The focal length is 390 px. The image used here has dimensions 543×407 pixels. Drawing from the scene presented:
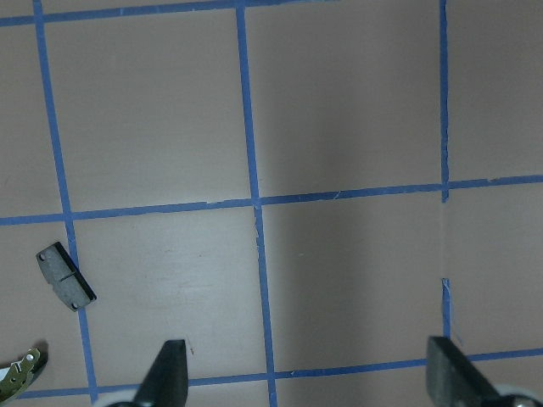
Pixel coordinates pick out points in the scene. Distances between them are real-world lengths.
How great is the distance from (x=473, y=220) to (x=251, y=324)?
322mm

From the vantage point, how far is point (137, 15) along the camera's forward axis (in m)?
0.47

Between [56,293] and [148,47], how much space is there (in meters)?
0.33

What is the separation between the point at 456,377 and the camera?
0.398 ft

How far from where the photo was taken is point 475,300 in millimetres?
527

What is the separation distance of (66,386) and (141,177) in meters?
0.30

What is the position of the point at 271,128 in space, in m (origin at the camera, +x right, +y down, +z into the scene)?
(-0.002, -0.096, 0.490)

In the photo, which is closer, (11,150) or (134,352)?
(11,150)

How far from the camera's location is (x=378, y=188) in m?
0.50

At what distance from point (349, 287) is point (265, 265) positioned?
0.11 m

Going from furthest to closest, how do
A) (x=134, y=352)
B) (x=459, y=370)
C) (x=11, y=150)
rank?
(x=134, y=352), (x=11, y=150), (x=459, y=370)

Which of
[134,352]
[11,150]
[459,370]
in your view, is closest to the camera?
[459,370]

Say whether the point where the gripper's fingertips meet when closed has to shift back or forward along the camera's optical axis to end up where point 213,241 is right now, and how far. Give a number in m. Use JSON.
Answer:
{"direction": "forward", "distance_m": 0.347}

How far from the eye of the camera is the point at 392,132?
0.49 m

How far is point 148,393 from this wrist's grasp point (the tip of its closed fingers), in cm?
6.9

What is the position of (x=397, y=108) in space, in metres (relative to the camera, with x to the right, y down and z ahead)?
(0.154, -0.121, 0.490)

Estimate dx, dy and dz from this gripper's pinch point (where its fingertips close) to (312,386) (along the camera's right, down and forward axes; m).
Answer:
(0.041, 0.190, 0.378)

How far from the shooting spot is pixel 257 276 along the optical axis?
0.52 metres

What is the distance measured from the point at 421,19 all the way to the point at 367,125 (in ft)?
0.47

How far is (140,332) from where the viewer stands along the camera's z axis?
1.714ft

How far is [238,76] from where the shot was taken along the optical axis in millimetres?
481

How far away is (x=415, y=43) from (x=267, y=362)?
452mm

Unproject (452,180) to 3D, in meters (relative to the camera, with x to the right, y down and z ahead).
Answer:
(0.229, -0.032, 0.504)

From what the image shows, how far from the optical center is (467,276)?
52.2 centimetres

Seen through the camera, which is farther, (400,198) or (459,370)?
(400,198)

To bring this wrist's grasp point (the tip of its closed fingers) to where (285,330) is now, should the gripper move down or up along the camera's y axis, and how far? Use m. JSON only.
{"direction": "down", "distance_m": 0.110}

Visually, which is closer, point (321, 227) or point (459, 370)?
point (459, 370)
